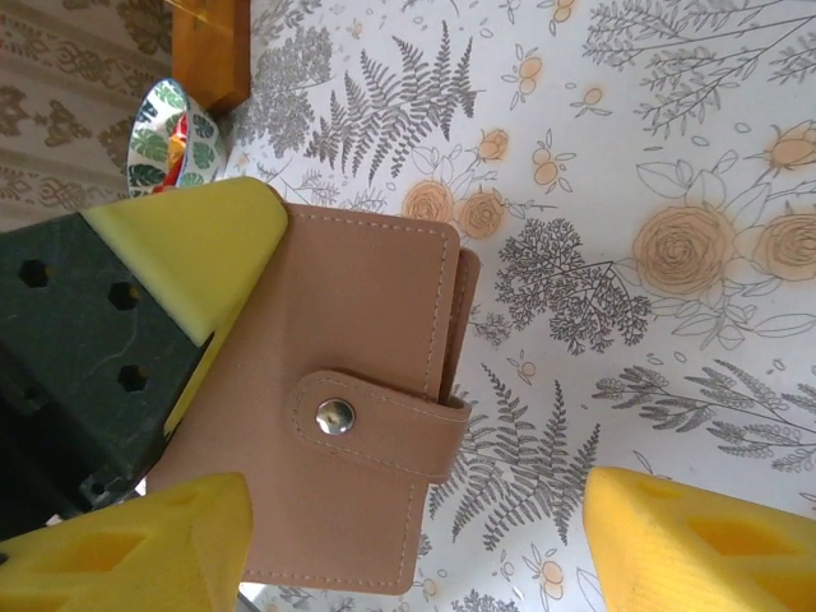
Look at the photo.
**How big is the gap between the gripper tips and the strap?
(1) 34 mm
(2) 79 mm
(3) 52 mm**
(1)

**Vertical misalignment, gripper frame, to the salmon-brown wallet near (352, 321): how much and which way?**
Up 14 mm.

**Work out how far left or right the salmon-brown wallet is from the claw.**
Left 16 mm.

**Would the salmon-brown wallet remain out ahead of the end effector after it moves 90 mm forward?
(1) No
(2) Yes**
(1)

